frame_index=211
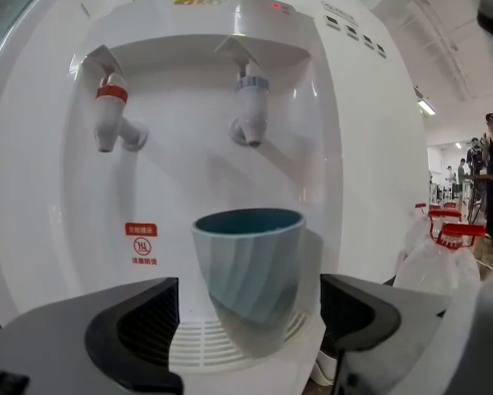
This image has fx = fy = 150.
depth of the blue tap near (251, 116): 3.8 inches
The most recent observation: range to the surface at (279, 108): 5.9 inches
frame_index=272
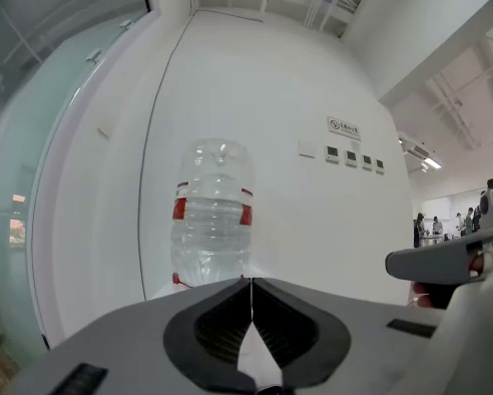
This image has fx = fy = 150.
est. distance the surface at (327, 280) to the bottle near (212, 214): 26.1 inches
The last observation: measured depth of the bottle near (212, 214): 15.2 inches
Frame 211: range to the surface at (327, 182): 6.5 inches
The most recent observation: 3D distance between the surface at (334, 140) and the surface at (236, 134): 23.3 inches
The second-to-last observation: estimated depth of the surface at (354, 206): 11.6 inches
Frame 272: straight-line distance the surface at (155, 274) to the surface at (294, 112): 42.7 inches
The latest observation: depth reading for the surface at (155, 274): 21.1 inches
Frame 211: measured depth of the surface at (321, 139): 5.6 inches
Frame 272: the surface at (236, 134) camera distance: 28.1 inches
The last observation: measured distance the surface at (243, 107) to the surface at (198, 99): 9.9 inches
